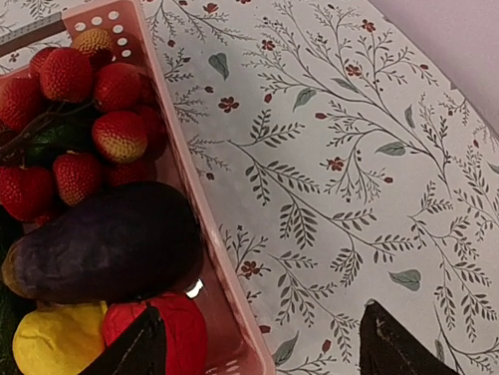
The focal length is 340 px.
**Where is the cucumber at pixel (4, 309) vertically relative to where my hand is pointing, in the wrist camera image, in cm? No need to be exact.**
Down: 9 cm

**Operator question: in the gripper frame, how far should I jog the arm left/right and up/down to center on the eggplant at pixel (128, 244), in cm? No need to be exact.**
Left: 7 cm, down: 4 cm

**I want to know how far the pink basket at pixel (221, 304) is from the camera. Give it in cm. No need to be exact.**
23 cm

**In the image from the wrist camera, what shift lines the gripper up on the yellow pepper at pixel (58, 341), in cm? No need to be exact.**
Left: 12 cm, down: 8 cm

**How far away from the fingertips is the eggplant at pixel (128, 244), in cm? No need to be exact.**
11 cm

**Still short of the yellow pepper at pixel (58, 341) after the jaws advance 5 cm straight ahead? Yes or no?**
No

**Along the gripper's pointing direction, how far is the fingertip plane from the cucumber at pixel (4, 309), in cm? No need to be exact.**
4 cm

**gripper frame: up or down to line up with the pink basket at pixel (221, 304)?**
Down

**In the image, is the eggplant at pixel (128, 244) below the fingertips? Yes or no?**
No

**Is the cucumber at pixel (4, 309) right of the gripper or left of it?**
Left

